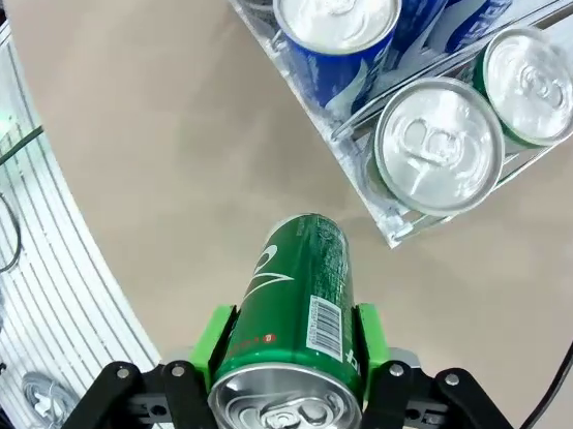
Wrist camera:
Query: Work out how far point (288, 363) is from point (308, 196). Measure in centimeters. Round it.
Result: 20 cm.
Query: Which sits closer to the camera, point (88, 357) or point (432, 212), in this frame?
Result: Point (432, 212).
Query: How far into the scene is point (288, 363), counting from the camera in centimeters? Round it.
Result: 9 cm.
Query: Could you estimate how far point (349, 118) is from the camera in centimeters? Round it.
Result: 26 cm.
